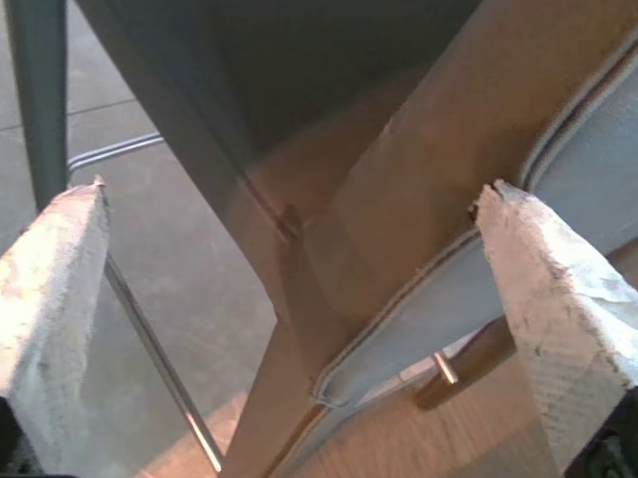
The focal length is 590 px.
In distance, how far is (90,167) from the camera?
907 millimetres

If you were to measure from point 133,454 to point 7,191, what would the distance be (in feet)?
1.424

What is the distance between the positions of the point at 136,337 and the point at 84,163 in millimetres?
311

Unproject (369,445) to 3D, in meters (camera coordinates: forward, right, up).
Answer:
(0.808, 0.066, -0.278)

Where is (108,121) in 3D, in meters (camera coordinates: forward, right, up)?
(0.970, -0.361, 0.203)

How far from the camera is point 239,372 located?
802mm

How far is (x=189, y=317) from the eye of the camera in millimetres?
822

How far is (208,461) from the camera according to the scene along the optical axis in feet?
2.378

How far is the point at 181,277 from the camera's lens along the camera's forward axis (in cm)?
85.2

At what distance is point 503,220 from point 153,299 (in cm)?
74.2

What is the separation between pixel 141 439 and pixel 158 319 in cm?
16.6

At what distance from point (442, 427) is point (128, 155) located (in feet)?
2.098

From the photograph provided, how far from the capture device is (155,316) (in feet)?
2.641

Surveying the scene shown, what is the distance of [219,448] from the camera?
74.1cm

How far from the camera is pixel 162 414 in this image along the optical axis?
736 mm

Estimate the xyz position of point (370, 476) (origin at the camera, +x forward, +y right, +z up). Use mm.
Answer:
(786, 65, -312)

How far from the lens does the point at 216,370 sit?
0.792 meters

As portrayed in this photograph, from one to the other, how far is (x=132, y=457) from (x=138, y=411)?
0.057 metres
